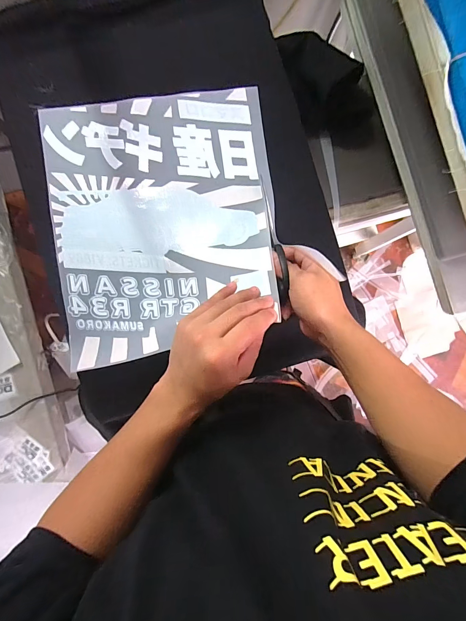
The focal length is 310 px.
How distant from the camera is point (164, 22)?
1.491 ft

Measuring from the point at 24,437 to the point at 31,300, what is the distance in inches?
9.75

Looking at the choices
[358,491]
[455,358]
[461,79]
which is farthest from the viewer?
[455,358]

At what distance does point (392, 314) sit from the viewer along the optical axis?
1.322 meters

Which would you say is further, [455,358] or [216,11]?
[455,358]

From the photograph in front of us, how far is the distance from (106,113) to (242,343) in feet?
1.289

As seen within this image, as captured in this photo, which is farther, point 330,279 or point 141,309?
point 141,309

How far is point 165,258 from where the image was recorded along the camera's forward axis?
0.437 m

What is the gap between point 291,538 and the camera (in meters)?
0.203

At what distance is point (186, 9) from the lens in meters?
0.450

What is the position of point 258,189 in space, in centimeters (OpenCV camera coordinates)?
(3.5, -17.1, 44.3)

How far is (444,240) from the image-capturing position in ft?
1.507

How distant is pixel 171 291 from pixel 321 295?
0.197 m

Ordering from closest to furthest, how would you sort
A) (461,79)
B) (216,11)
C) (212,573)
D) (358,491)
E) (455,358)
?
(212,573)
(358,491)
(461,79)
(216,11)
(455,358)

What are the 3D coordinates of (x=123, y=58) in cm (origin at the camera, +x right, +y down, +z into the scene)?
(-15.9, -36.8, 45.7)

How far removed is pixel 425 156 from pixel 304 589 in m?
0.530

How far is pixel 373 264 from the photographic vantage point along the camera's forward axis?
1.316 meters

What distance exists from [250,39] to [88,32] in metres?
0.228

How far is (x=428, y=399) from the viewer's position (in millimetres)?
313

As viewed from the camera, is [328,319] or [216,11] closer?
[328,319]

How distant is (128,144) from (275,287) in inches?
11.83

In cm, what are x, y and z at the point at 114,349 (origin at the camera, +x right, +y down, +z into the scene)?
(-15.6, 5.2, 41.3)

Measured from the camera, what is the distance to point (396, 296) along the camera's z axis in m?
1.318
